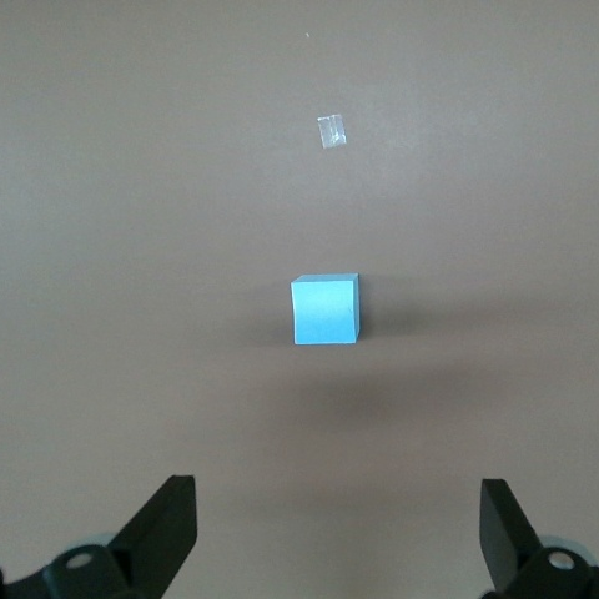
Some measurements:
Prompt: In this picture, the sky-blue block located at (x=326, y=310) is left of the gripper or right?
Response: Left.

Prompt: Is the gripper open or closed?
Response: Open

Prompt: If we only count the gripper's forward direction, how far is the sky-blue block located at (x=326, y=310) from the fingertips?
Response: Approx. 0.296 m.

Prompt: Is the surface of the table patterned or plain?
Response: Plain

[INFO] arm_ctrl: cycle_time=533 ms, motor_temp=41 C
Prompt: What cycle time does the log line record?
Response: 533 ms

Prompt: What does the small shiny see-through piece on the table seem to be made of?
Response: Clear plastic or tape

